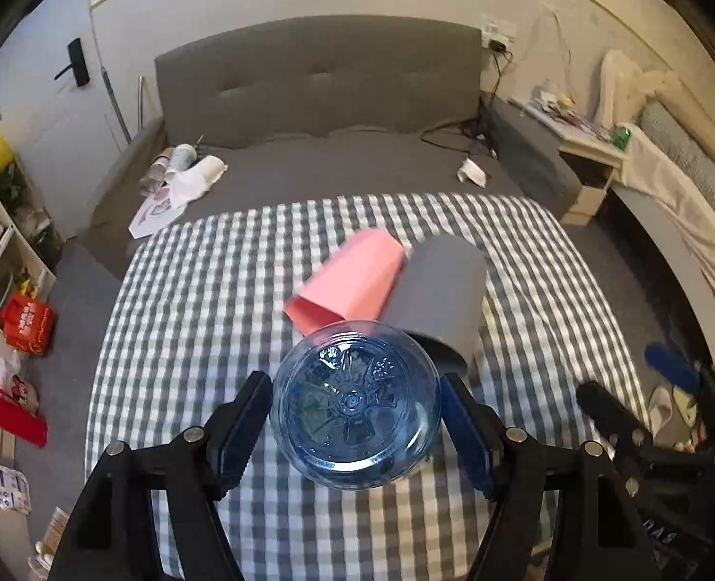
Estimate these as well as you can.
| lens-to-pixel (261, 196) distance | 27.3 inches. |
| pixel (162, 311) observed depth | 9.9 inches. |
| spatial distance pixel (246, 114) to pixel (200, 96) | 7.6 inches. |
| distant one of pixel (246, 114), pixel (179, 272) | Pixel (246, 114). |
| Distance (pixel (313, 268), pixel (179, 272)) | 6.2 inches. |
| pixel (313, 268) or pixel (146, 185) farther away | Pixel (146, 185). |
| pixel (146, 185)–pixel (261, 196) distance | 18.1 inches. |
